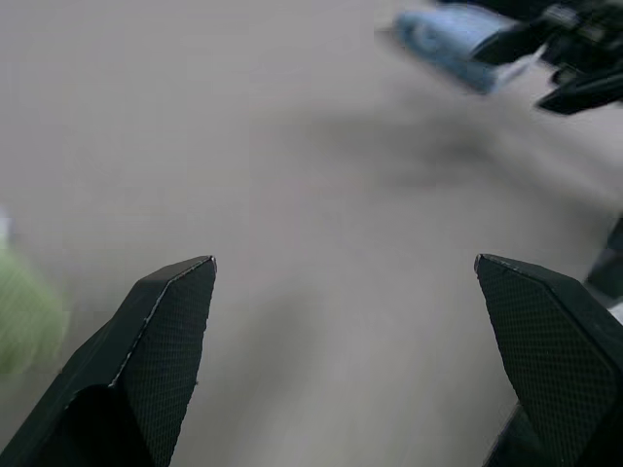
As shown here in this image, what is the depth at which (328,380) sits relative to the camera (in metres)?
0.16

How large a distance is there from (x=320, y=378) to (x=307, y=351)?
0.01 metres

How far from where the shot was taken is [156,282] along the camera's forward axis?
0.245 ft

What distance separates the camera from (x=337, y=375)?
0.16 meters

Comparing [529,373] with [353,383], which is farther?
[353,383]

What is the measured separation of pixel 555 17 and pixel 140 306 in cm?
35.2

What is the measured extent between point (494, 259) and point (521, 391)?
0.099 feet

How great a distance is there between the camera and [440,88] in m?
0.40

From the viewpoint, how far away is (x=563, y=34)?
0.934 feet

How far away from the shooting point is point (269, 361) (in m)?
0.15

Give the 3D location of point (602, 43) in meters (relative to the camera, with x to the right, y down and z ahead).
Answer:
(0.204, -0.136, 0.267)

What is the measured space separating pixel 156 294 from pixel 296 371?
9.8 centimetres

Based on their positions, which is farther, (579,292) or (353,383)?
(353,383)

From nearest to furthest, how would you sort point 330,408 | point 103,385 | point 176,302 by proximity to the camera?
point 103,385, point 176,302, point 330,408

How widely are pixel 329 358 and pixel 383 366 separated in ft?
0.08

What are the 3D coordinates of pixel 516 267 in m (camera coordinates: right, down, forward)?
(0.045, 0.007, 0.084)

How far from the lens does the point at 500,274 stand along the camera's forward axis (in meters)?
0.09

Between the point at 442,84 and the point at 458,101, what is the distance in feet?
0.11

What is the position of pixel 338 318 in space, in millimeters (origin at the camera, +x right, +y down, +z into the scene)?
(12, 39, 181)

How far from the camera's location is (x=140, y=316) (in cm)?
6.5

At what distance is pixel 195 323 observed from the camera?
8.7 centimetres

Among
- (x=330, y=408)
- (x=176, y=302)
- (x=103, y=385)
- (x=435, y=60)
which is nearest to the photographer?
(x=103, y=385)

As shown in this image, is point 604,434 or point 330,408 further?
point 330,408
